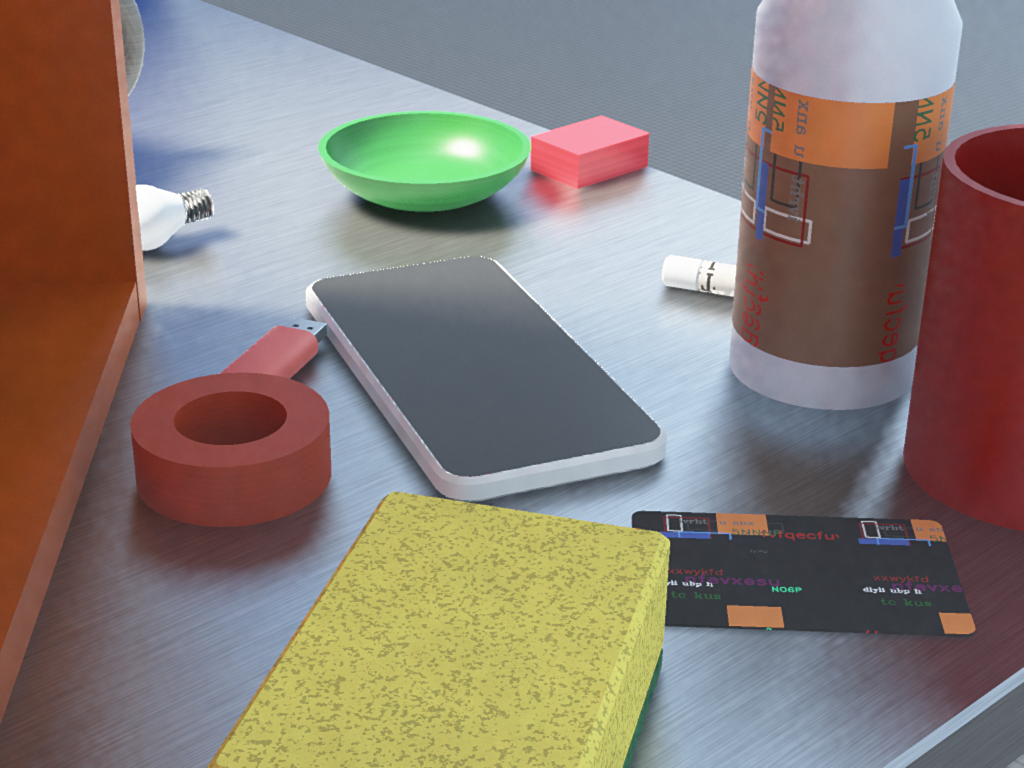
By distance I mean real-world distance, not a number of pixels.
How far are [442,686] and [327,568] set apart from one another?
11.2cm

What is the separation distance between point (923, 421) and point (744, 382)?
76 mm

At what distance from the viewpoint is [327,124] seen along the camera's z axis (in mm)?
776

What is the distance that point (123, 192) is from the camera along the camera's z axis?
572 millimetres

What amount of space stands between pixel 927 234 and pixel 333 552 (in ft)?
0.677

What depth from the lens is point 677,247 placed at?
2.155 ft

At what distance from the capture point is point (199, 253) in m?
0.646

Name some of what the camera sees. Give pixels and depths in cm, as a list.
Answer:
- card [810, 574]: 46.0 cm

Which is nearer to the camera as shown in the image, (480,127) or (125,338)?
(125,338)

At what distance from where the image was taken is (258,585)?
453 millimetres

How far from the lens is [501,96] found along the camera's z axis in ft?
12.483

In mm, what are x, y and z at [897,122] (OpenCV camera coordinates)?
(111, -75, 501)

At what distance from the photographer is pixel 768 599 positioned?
1.474 ft

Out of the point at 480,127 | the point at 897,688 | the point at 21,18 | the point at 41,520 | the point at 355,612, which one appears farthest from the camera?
the point at 480,127

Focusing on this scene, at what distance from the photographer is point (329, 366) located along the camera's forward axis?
1.855 ft

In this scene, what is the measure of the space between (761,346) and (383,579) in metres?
0.198

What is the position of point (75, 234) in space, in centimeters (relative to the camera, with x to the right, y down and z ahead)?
(-14.5, -5.0, 57.8)

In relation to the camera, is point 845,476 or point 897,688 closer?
point 897,688
